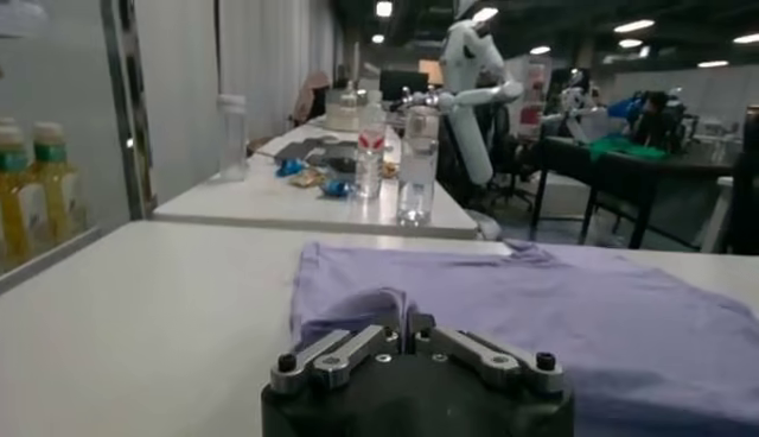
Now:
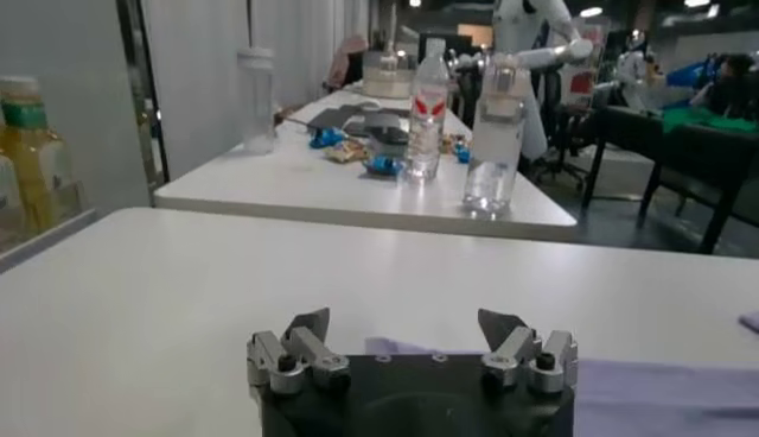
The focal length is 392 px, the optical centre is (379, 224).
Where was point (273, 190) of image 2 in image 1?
[247, 208]
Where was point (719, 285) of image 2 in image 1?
[560, 262]
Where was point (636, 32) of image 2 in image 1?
[574, 70]
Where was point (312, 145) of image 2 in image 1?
[278, 173]
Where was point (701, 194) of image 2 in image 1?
[629, 212]
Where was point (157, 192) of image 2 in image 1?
[156, 210]
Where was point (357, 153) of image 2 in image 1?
[316, 179]
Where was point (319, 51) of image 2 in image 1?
[285, 86]
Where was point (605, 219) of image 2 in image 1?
[552, 237]
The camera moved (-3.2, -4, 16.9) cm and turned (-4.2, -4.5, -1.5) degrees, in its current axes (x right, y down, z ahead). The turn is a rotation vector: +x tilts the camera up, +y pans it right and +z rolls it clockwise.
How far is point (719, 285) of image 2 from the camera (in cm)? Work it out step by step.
Same point in image 1: (560, 262)
Lens distortion: small
With the camera's turn undone = (560, 262) rotated by (4.2, 4.5, 1.5) degrees = (597, 239)
Disparity in x = 597 − 719 = -122 px
Pixels from centre = 597 − 379 = 218 px
Depth = (focal length × move right − pixels from centre × move ahead) ÷ disparity = (392 × (-3.2) − 218 × 16.9) ÷ (-122) = (-1254.4 − 3684.2) ÷ (-122) = -4938.6 ÷ (-122) = 40.5 cm
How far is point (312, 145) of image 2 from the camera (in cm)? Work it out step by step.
Same point in image 1: (278, 173)
Lens distortion: small
With the camera's turn undone = (278, 173) rotated by (4.2, 4.5, 1.5) degrees = (311, 142)
Disparity in y = 142 − 145 = -3 px, too small to triangulate
Depth by eye ≈ 84.6 cm
